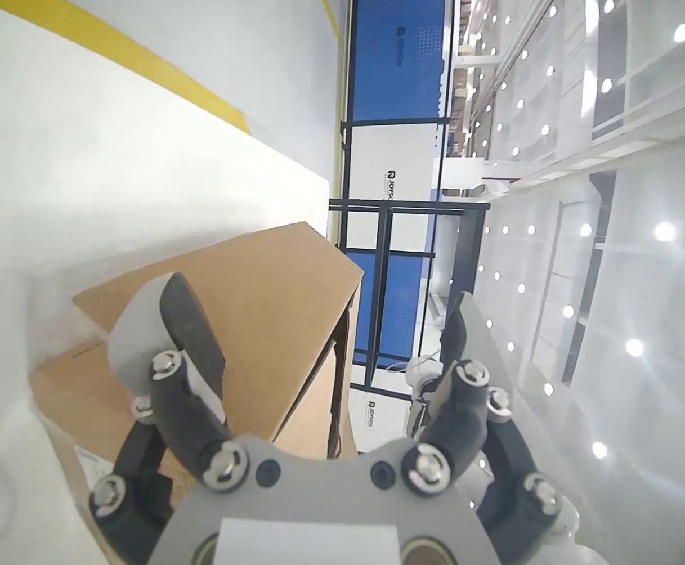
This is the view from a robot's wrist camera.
camera depth of the spot at (321, 88) (m) = 2.28
distance from camera to the spot at (501, 250) (m) = 5.70
direct distance the spot at (267, 153)–the spot at (559, 106) (m) = 5.80
depth reading for the spot at (325, 50) (m) = 2.25
3D dist the spot at (325, 50) to the spot at (321, 88) (m) = 0.33
the spot at (111, 104) distance from viewpoint (m) = 0.17
the spot at (559, 106) observed depth (m) = 4.17
